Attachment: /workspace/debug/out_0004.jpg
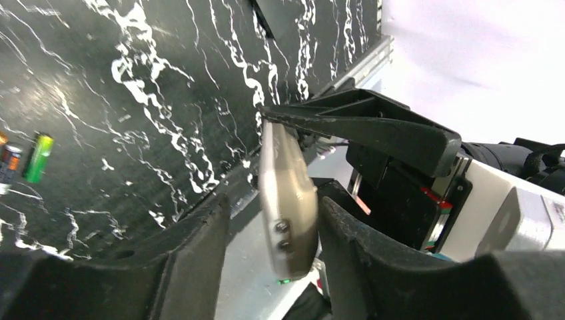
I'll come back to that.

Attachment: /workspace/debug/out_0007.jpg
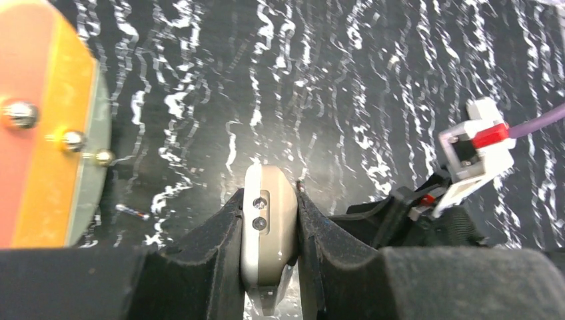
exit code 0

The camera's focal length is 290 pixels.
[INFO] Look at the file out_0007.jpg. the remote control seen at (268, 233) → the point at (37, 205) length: 240 mm
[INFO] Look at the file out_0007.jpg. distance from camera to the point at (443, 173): 269 mm
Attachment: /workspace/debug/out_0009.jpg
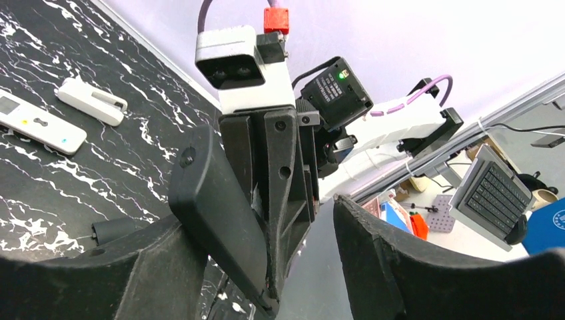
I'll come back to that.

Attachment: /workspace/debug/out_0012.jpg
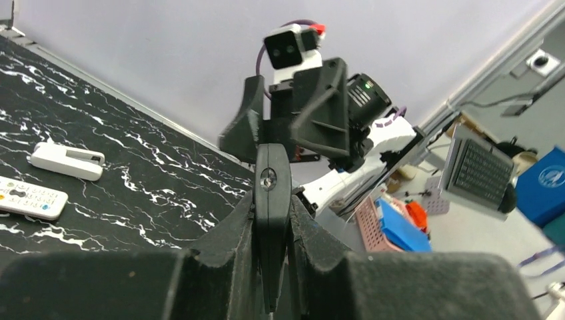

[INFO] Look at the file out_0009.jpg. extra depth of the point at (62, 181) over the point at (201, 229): 323 mm
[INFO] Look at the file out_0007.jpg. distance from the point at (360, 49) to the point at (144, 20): 374 mm
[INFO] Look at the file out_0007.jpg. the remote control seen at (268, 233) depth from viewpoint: 102 mm
